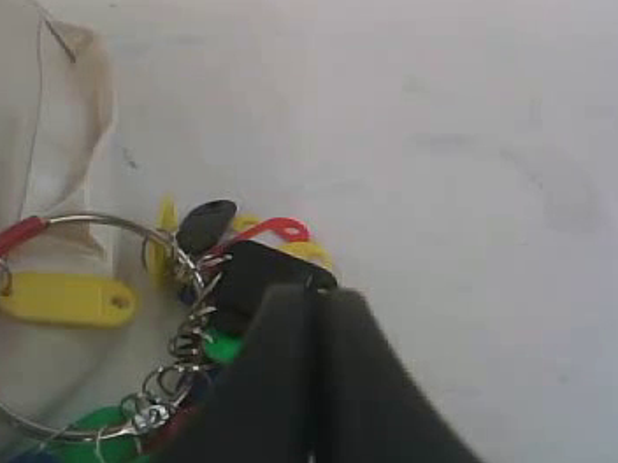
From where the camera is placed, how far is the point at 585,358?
33.3 cm

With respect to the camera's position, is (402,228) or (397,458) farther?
(402,228)

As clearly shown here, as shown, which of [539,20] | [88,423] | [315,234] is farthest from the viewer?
[539,20]

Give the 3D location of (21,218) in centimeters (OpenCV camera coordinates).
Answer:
(-11.1, -0.5, 33.8)

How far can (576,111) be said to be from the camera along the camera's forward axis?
0.451m

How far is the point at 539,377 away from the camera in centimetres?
32.6

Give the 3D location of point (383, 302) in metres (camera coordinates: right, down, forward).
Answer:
(0.030, 0.028, 0.353)

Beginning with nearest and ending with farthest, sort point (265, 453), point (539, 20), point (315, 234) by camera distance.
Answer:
1. point (265, 453)
2. point (315, 234)
3. point (539, 20)

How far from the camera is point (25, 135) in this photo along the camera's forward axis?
0.361 meters

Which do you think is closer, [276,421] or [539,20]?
[276,421]

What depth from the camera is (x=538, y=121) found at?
44.4cm

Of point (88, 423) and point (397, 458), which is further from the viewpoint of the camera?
point (88, 423)

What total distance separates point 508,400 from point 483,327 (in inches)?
1.33

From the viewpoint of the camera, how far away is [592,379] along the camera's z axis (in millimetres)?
325

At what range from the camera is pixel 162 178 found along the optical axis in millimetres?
412

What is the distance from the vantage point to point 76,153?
379mm

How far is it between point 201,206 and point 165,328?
73 mm

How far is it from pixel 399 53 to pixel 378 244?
0.163 m

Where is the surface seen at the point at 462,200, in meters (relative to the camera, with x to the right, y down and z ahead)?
(0.071, -0.014, 0.399)

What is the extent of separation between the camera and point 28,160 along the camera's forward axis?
35.4 cm

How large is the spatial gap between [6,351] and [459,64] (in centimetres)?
29.4

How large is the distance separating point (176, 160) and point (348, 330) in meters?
0.328

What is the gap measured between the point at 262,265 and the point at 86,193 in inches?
3.03
